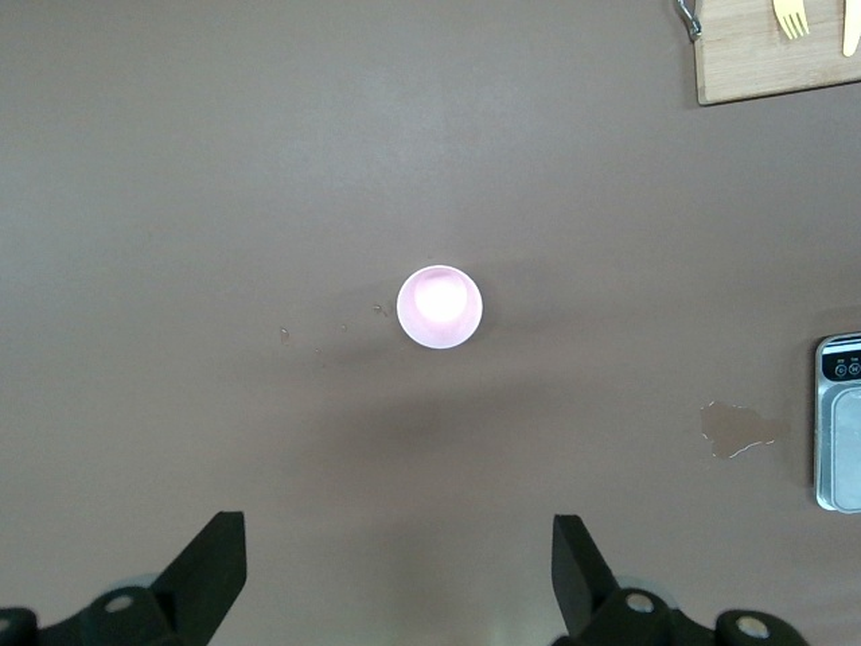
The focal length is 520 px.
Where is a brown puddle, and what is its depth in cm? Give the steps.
Pixel: (733, 429)
Edges: (703, 426), (773, 441)
Size in the image = sqrt((773 - 703)^2 + (441 - 426)^2) = 72 px
Actual size ≈ 8.4 cm
Distance from the camera = focal length * actual size / size in the image = 520 * 8.4 / 72 = 60.7 cm
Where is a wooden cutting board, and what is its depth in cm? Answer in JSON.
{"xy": [745, 57], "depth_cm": 50.1}
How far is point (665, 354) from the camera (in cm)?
56.5
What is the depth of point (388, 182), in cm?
52.7
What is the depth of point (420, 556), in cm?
61.0
